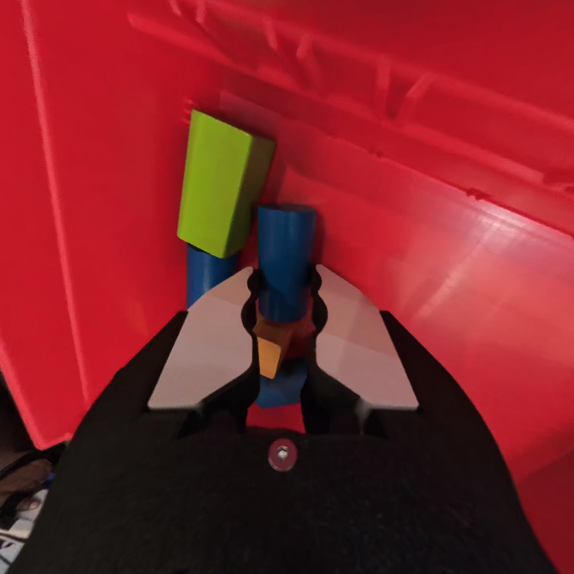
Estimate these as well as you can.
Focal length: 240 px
> Between the orange block seen at 270,354 and the red bin seen at 435,217, which is nearer the lens? Reply in plain English.
Looking at the red bin seen at 435,217 and the orange block seen at 270,354, what sits nearer the lens is the red bin.
> So how far away from us is the green block seen at 217,183 in this picture in centimetres? Round it. Reply in plain English.
The range from the camera to the green block seen at 217,183 is 11 cm.
> Report the depth value at the blue cylinder seen at 285,264. Report lengths in centimetres. Round it. Reply in plain English.
From the lens, the blue cylinder seen at 285,264 is about 12 cm away.
> Give the depth of pixel 90,322 relative to the camera. Report lengths in centimetres. Round it. Reply in plain English.
The estimated depth of pixel 90,322 from the camera is 12 cm.
